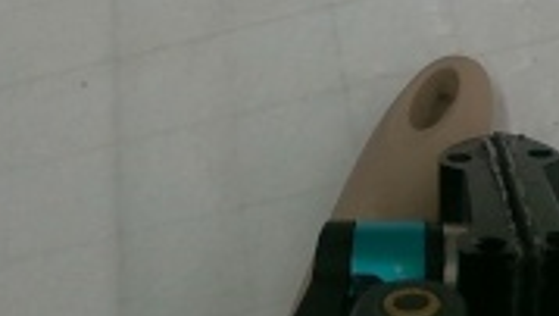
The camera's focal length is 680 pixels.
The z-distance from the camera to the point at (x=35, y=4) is 16.7 cm.
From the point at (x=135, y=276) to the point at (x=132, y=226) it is 1.0 cm.
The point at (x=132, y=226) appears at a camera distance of 13.5 cm.
